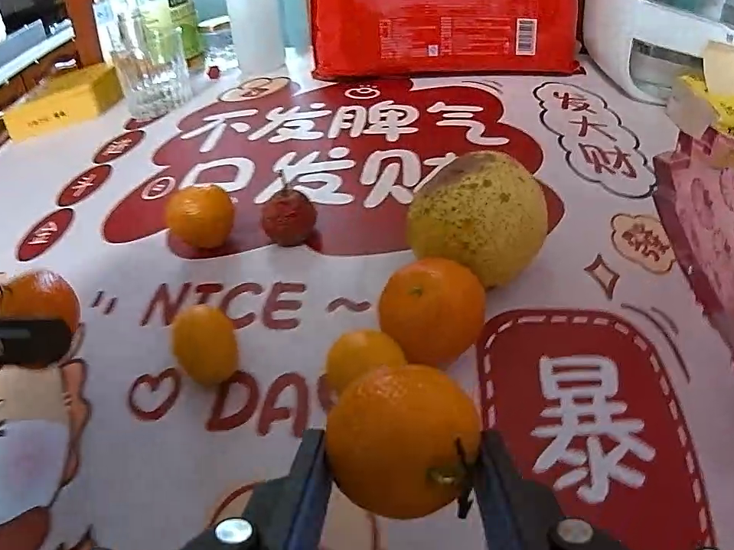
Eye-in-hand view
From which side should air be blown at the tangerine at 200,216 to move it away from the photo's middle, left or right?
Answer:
right
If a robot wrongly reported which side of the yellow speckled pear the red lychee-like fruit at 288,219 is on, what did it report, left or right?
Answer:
right
